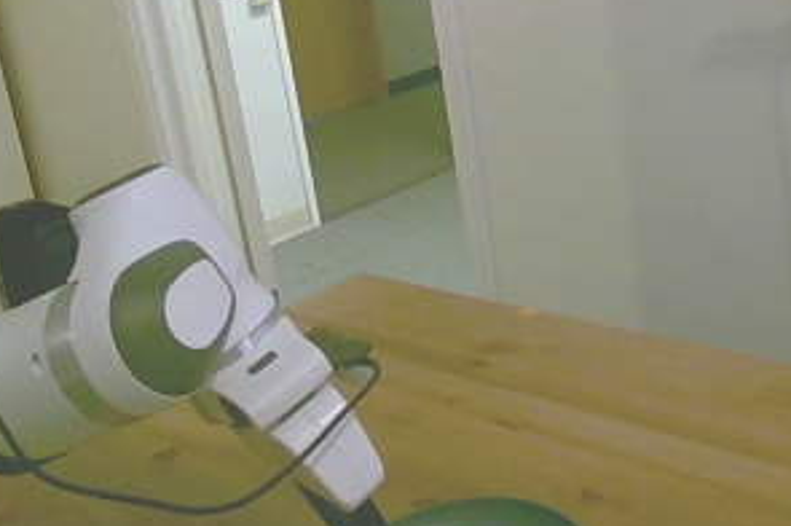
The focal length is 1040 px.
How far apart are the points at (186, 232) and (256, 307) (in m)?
0.074
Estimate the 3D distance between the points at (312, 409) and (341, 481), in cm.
5.1
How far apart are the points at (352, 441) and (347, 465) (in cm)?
1.6
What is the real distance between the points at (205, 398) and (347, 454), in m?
0.107
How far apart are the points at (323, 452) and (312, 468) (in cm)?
1.2
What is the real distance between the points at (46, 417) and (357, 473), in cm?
19.5
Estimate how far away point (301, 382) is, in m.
0.682
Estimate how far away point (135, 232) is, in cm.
65.3
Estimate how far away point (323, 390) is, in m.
0.695
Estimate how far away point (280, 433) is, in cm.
67.5
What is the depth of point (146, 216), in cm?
66.6
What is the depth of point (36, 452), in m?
0.635
